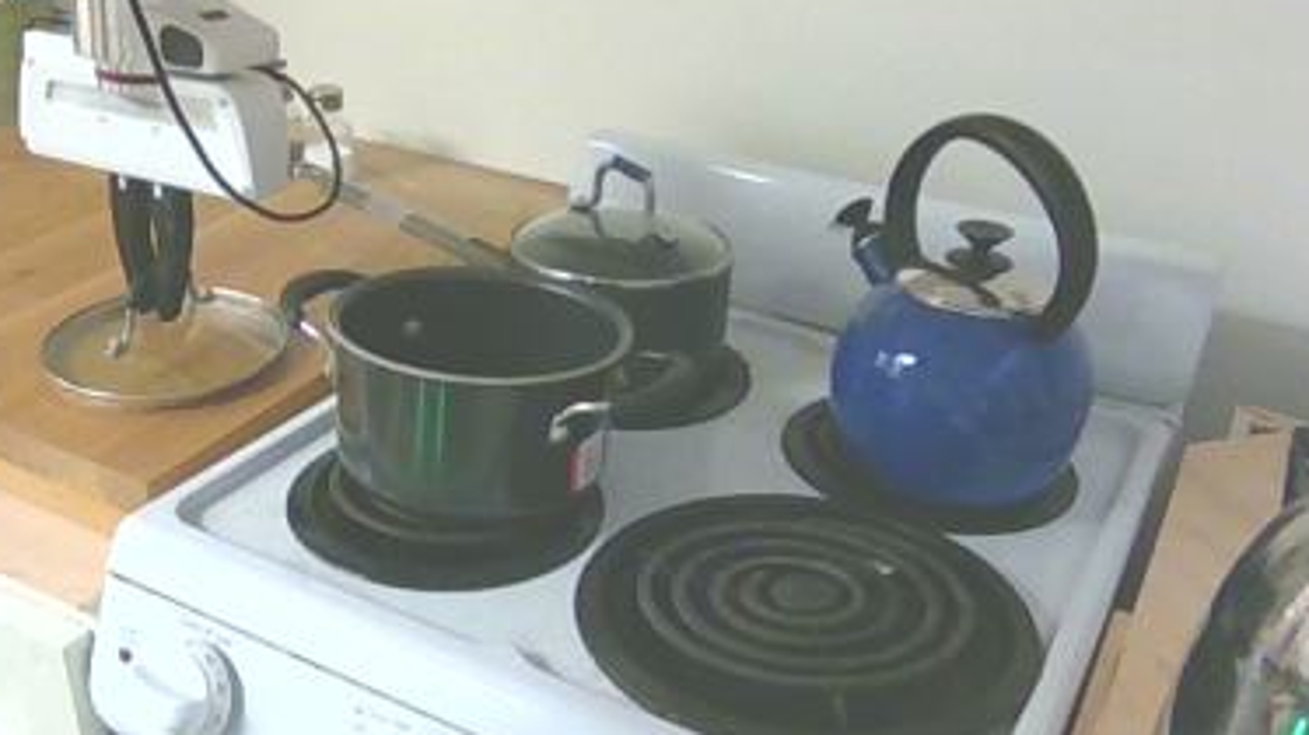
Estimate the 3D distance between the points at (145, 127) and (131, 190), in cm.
5.2
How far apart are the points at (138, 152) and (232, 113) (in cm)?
9.1
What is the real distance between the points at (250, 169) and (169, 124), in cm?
6.6
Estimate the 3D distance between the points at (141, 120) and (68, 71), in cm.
6.4
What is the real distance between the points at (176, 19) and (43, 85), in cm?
13.4
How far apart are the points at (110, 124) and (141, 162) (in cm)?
3.3
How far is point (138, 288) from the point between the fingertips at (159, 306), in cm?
2.0
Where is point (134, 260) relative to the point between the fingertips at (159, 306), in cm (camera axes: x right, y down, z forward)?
-1.2, -2.9, -1.9
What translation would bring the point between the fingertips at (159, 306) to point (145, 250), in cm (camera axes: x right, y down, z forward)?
-0.5, -3.6, -1.7
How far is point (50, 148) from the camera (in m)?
0.92
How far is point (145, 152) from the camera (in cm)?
87.8
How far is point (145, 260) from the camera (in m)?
0.93
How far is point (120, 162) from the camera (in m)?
0.89
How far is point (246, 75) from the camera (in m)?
0.84
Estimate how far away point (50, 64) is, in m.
0.89
